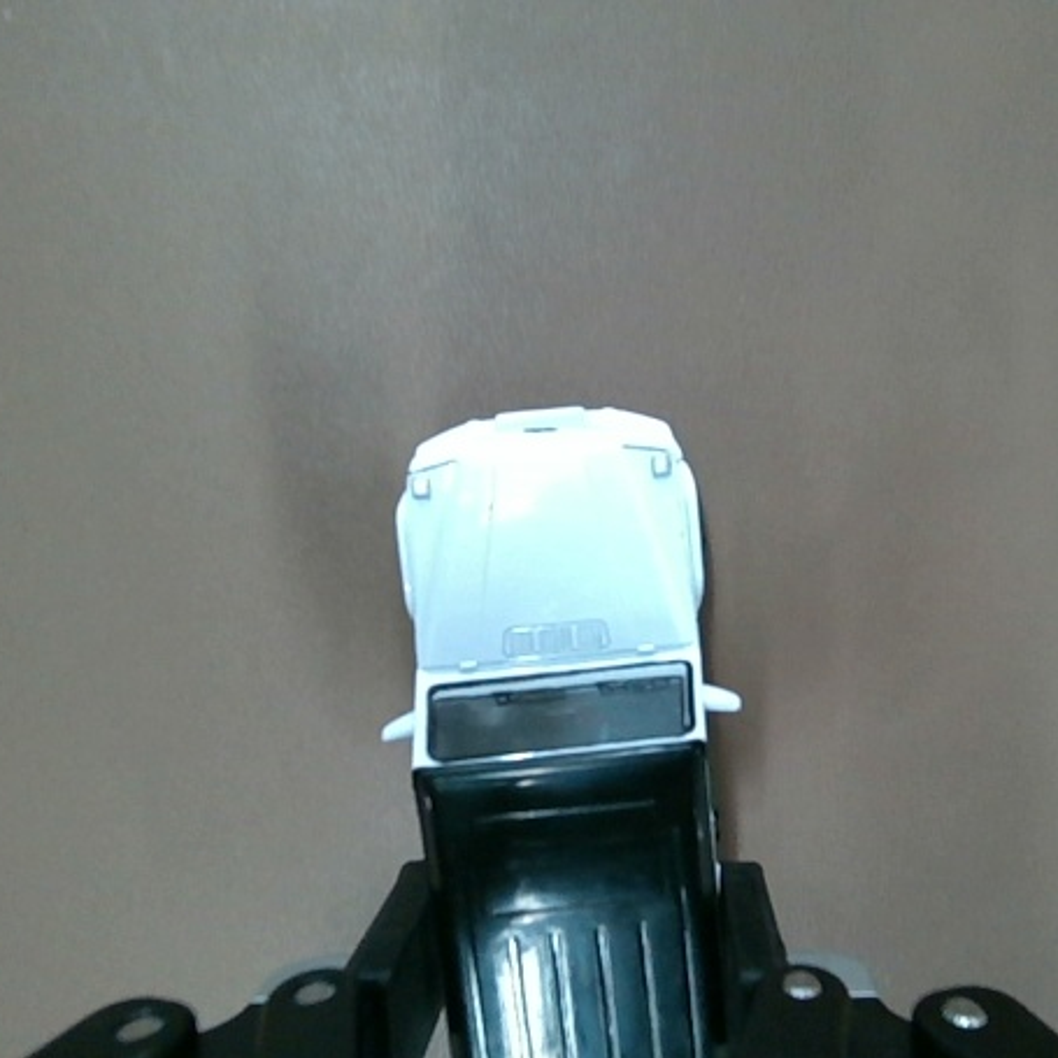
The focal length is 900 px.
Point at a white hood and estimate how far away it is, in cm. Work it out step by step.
Location: (554, 547)
Endpoints: (543, 411), (556, 666)
Span in pixels = sqrt((556 - 543)^2 + (666 - 411)^2) = 255 px
True span: about 4.4 cm
Distance = focal length * true span / span in pixels = 900 * 4.4 / 255 = 15.5 cm
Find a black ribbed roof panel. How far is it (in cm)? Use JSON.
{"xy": [577, 954], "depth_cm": 13.9}
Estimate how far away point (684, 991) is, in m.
0.140
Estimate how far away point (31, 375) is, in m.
0.165
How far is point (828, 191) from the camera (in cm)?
17.0
